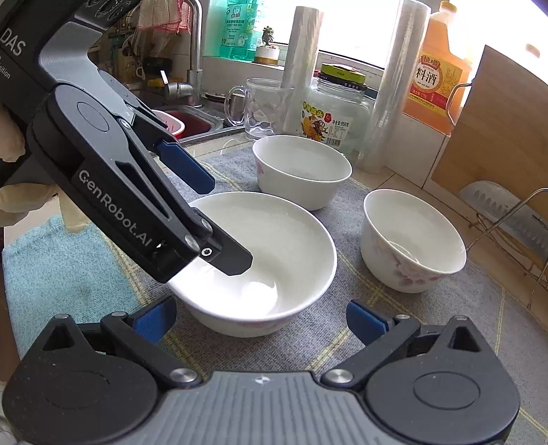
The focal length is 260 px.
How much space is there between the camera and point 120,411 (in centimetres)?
3.6

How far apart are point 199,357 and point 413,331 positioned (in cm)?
12.8

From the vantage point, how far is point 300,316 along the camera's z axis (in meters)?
0.186

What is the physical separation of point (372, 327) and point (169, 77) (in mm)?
932

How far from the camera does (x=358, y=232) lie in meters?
0.267

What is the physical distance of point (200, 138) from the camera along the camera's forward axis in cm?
38.9

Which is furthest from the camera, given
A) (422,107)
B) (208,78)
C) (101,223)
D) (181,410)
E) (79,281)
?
(208,78)

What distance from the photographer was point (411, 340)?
0.074 metres

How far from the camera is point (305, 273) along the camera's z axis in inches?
6.59

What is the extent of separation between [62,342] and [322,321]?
0.168 meters

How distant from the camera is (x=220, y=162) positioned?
33.8 cm

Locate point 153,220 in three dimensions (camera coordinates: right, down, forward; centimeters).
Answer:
(-4.0, -0.1, 8.2)

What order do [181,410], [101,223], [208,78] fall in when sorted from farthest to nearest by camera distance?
[208,78] → [101,223] → [181,410]

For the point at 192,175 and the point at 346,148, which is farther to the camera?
the point at 346,148

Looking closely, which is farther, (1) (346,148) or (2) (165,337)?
(1) (346,148)

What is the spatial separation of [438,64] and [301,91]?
244 millimetres

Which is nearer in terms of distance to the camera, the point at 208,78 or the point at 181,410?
the point at 181,410

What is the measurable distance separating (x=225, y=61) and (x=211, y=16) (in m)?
0.170

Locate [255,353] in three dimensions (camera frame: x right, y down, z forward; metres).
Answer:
(-0.012, 0.086, 0.157)

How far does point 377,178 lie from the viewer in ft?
1.323

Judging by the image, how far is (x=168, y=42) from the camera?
67.1 cm

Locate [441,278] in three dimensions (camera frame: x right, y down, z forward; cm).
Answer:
(13.5, 4.2, 17.8)

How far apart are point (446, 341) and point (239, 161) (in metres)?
0.326
